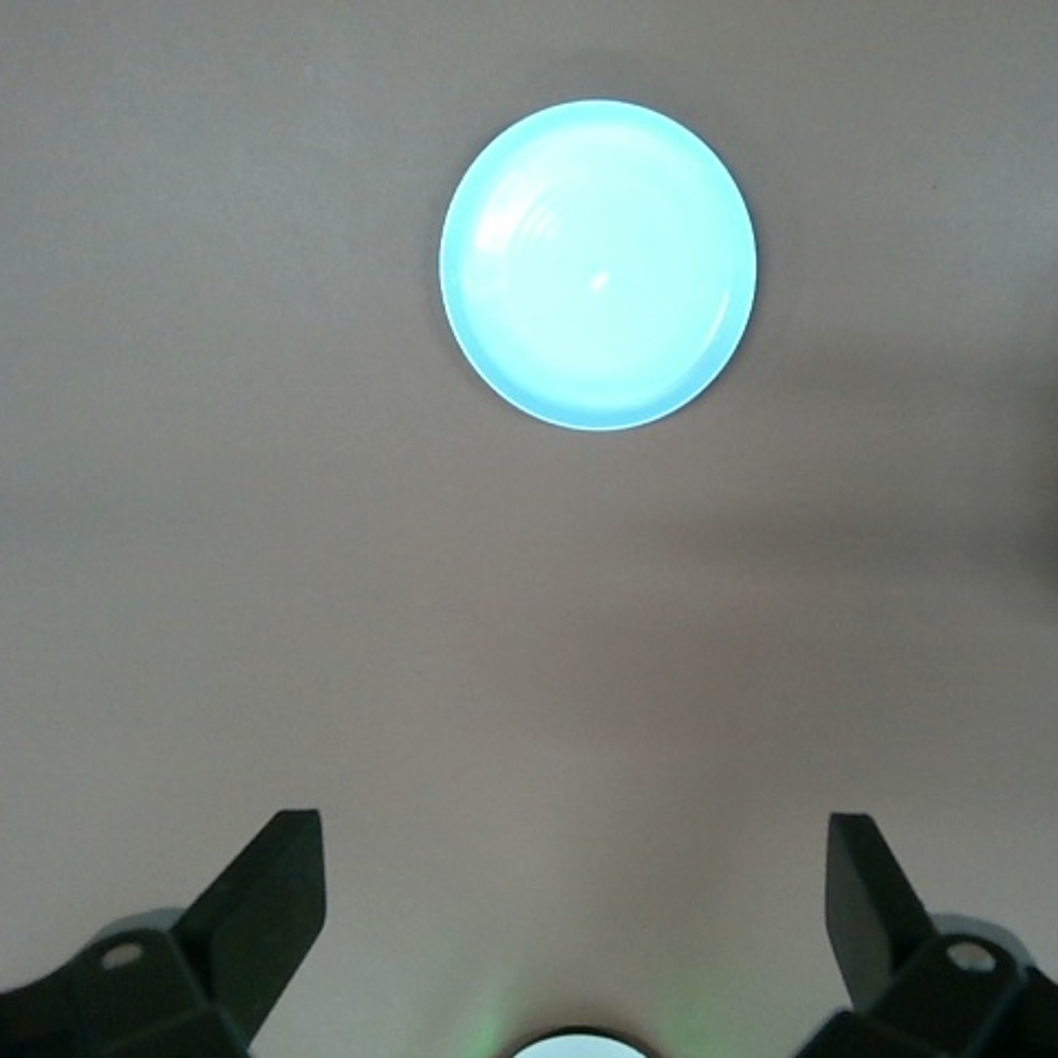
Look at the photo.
Is the breadth of the light blue plate located at (600, 263) smaller than 0.1 m? Answer yes or no. No.
